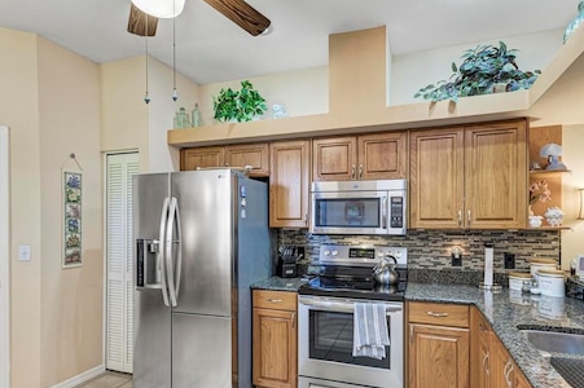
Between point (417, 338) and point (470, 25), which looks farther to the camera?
point (470, 25)

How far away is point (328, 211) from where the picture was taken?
9.22 feet

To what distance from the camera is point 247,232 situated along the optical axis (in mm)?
2699

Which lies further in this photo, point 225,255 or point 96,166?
point 96,166

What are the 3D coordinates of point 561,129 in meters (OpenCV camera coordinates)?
(2.12, -0.49, 2.56)

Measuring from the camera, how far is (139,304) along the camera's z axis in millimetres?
2699

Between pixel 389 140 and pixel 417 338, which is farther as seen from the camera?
pixel 389 140

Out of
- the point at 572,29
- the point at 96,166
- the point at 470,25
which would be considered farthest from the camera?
the point at 96,166

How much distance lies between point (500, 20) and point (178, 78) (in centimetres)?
288

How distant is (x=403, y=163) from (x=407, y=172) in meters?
0.08

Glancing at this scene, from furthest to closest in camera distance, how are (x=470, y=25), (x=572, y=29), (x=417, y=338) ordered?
(x=470, y=25) → (x=417, y=338) → (x=572, y=29)

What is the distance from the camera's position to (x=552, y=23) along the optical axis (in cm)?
255

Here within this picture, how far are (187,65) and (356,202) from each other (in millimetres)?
2102

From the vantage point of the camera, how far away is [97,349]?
310 centimetres

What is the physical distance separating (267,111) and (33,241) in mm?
2323

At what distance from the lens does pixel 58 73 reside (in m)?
3.01

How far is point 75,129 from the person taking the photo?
3111mm

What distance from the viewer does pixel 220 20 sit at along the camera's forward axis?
257cm

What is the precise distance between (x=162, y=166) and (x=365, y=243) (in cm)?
205

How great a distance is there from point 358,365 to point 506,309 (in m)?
1.06

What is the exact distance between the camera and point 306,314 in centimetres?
245

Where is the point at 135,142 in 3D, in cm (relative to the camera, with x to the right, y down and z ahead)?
(-144, -45, 315)

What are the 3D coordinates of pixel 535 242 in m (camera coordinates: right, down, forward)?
(1.95, 0.40, 2.53)
